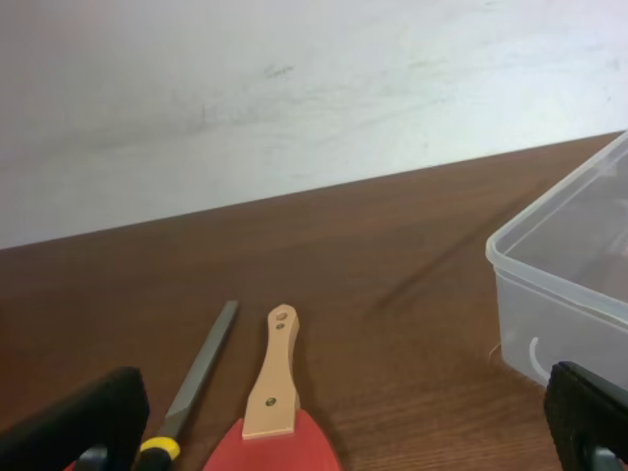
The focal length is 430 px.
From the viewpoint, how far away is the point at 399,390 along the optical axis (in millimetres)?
293

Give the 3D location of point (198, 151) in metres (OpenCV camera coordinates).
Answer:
(-0.160, -0.118, 0.608)

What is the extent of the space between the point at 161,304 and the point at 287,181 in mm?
260

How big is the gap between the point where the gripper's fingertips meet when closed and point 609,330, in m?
0.173

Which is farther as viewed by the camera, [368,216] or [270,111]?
[270,111]

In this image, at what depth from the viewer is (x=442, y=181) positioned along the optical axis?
56.7 centimetres

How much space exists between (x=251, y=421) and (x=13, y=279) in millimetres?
472

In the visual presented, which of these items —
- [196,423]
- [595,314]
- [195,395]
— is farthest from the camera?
[195,395]

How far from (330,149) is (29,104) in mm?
396

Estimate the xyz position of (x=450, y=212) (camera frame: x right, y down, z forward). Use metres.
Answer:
(0.162, -0.027, 0.490)

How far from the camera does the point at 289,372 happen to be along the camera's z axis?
316 millimetres

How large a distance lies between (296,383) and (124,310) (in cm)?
23.4

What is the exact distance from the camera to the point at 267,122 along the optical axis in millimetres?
588

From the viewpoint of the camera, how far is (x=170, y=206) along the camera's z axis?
2.134 ft

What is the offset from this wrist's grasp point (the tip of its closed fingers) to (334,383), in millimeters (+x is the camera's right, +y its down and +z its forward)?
(9, 76, 218)

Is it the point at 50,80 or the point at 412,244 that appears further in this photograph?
the point at 50,80

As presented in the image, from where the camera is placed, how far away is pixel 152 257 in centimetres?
55.7

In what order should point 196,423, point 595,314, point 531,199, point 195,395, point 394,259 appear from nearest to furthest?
point 595,314
point 196,423
point 195,395
point 394,259
point 531,199

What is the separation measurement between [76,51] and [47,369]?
38.1cm

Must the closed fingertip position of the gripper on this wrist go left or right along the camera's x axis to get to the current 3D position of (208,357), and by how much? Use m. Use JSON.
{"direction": "left", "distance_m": 0.094}

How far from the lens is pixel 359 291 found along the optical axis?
401mm

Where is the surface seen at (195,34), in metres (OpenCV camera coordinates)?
(-0.145, -0.247, 0.534)

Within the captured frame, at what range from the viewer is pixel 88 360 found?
0.404 m

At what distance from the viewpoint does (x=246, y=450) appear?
0.875ft

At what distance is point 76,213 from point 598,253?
26.65 inches

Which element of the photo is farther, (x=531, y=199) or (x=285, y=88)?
(x=285, y=88)

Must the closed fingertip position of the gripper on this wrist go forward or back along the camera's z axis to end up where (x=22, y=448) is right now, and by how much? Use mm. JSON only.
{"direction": "back", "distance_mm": 30}
